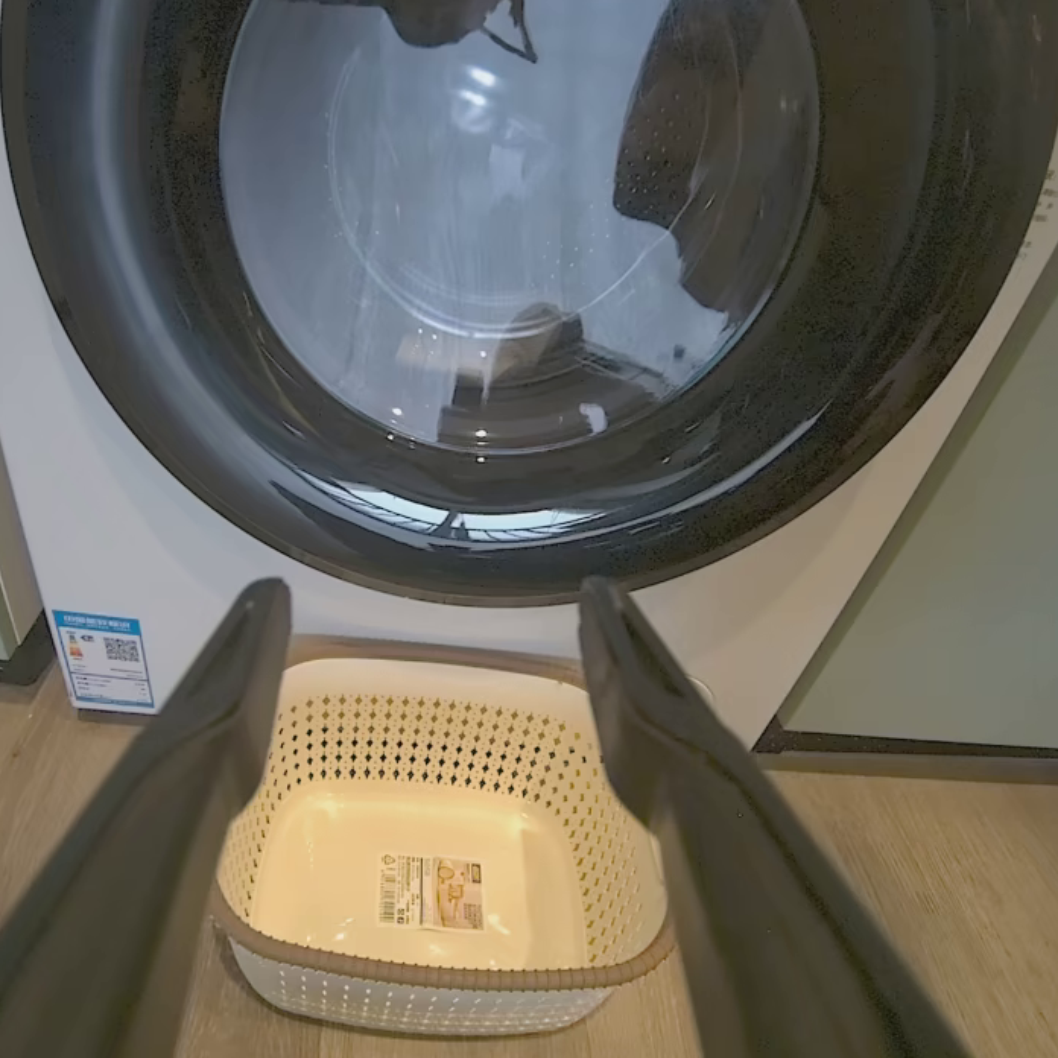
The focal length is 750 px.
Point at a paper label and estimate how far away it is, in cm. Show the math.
Pixel: (430, 883)
Edges: (379, 889), (482, 895)
Size in the image = √((482 - 379)² + (895 - 889)²) = 103 px
Physical size ≈ 7.6 cm
Distance from the camera = focal length · physical size / size in the image = 750 · 7.6 / 103 = 55.3 cm
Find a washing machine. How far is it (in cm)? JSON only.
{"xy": [497, 268], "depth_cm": 40.2}
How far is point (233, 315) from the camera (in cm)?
40.0
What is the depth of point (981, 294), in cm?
34.0
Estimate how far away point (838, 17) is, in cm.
29.6
